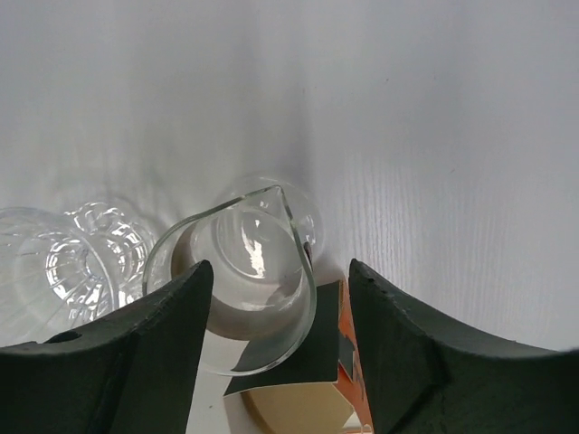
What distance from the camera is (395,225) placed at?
26.8cm

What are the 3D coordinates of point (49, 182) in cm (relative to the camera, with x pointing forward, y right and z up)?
(27.6, -18.9, 3.0)

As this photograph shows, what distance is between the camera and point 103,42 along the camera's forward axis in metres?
0.256

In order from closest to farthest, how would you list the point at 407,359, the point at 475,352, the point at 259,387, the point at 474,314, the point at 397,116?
the point at 475,352
the point at 407,359
the point at 259,387
the point at 397,116
the point at 474,314

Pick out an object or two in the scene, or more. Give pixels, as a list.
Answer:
- small glass pitcher (245, 271)

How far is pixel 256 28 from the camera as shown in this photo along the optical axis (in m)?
0.249

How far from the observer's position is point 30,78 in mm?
263

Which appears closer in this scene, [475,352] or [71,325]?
[475,352]

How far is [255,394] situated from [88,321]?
202 mm

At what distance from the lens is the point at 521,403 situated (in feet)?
0.157

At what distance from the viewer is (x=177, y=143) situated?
26.6 centimetres

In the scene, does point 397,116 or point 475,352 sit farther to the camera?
point 397,116

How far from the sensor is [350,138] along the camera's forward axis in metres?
0.259

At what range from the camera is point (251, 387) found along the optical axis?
15.9cm

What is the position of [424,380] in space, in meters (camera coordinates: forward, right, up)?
(0.071, 0.027, -0.033)

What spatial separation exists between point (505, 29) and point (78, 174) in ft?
1.080

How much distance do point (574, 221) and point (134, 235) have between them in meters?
0.335

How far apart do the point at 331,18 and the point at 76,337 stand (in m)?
0.251
